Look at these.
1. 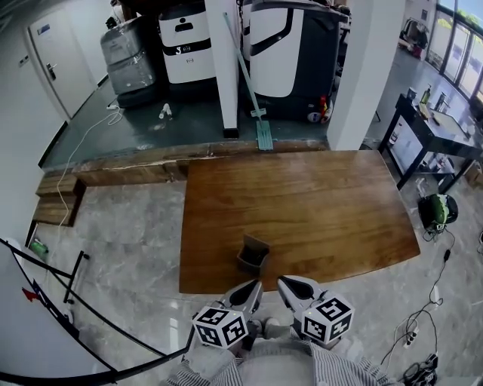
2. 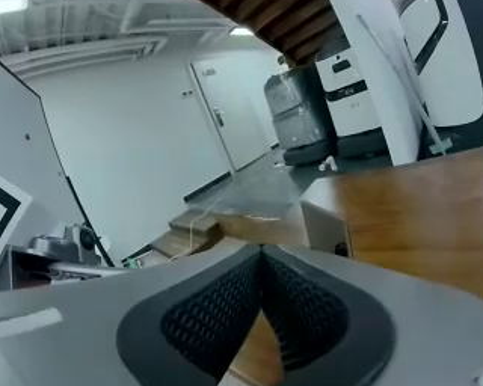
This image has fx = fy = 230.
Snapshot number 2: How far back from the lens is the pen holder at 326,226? 0.23 meters.
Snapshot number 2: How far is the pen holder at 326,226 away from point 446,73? 1.31 meters.
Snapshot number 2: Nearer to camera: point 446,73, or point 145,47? Point 446,73.
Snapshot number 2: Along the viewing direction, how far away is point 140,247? 2.92 meters.
